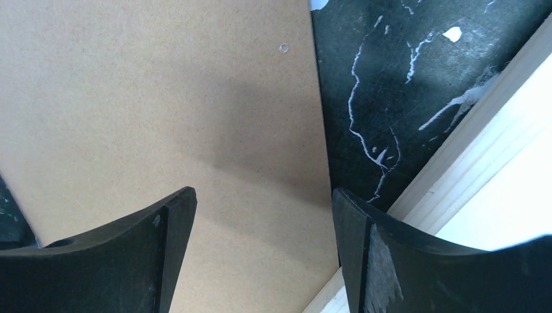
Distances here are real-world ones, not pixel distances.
From point <320, 177> to point <272, 171> it is 0.028 m.
From point <15, 89> to point <105, 205> it is 0.109 m.
From point <197, 51> to point <308, 234> it is 0.121 m.
Comparing point <197, 51> and point <308, 234>, the more distant object is point <308, 234>.
